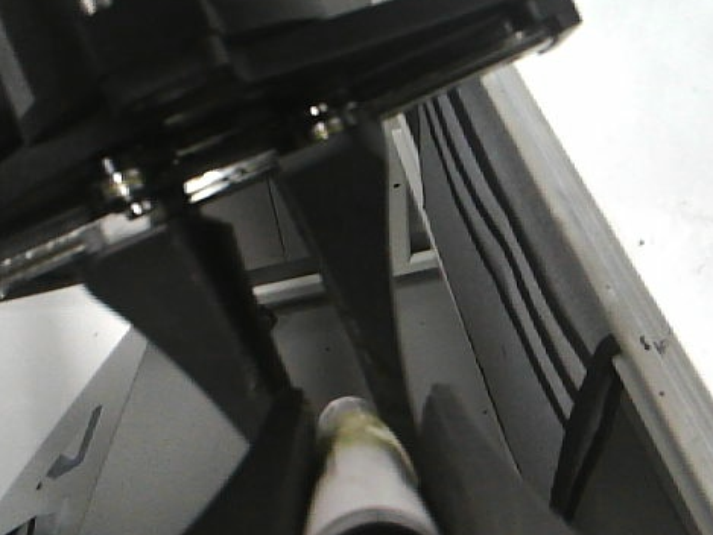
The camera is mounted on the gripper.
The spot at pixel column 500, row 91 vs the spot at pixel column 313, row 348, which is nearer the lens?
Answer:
the spot at pixel column 500, row 91
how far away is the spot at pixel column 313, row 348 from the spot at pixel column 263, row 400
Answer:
about 118 centimeters
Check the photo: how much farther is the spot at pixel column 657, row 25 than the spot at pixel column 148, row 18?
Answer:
about 19 centimeters
